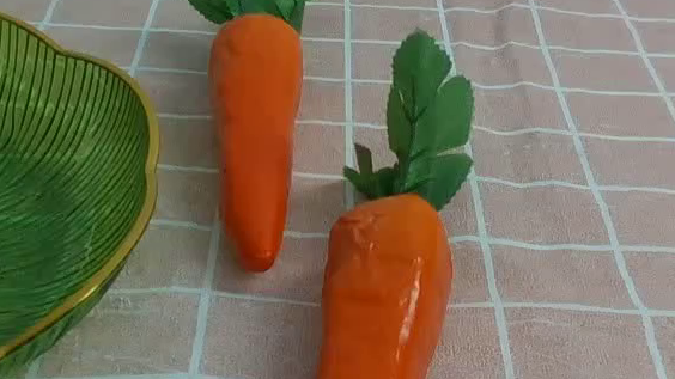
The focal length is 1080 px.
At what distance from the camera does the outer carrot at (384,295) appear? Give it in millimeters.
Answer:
308 millimeters
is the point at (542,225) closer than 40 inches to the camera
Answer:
Yes
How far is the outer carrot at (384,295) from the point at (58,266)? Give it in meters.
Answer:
0.11 meters
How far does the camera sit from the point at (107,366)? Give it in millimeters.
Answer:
318 millimeters
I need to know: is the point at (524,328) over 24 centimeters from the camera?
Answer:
Yes
